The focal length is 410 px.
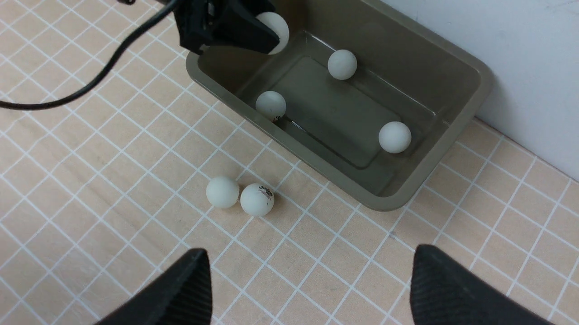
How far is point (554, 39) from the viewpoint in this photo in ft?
1.356

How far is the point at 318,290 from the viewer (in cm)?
46.9

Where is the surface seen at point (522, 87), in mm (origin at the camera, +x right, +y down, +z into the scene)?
(262, -96, 481)

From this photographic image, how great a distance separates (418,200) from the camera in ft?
1.683

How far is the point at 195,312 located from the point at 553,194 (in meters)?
0.541

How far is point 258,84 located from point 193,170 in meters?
0.153

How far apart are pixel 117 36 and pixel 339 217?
423 mm

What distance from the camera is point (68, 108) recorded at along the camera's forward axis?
56.1 centimetres

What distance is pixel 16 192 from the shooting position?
513 millimetres

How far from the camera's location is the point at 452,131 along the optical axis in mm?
449

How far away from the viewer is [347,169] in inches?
20.84

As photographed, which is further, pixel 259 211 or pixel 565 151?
pixel 565 151

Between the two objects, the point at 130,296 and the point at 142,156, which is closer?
the point at 130,296

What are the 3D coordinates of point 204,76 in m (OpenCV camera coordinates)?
(-0.108, -0.107, 0.473)

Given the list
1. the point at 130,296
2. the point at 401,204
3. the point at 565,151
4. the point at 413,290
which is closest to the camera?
the point at 413,290

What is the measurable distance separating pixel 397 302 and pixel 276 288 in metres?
0.139

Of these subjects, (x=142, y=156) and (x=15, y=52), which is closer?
(x=142, y=156)

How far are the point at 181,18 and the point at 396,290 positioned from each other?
36.1 centimetres

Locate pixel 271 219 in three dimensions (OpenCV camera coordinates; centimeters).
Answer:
(-3.3, 6.1, 50.1)

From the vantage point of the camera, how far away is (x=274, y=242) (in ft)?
1.608

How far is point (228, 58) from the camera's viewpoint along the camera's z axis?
530 mm

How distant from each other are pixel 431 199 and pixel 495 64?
17.6cm

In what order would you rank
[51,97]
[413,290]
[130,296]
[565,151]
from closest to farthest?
[413,290] → [130,296] → [565,151] → [51,97]
